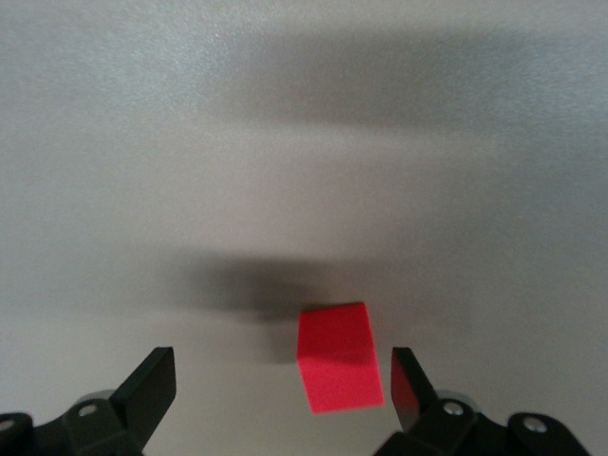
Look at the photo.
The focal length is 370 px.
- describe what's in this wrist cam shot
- A red block sits on a plain grey surface between the two open black gripper fingers, with soft shadows across the surface.
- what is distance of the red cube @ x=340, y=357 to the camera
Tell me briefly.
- Looks like 157 mm.
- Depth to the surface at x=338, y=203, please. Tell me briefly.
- Roughly 169 mm from the viewpoint.
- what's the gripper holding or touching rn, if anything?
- Nothing, the jaws are open.
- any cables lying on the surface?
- No, no cables visible.
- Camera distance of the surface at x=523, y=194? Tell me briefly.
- About 163 mm from the camera.
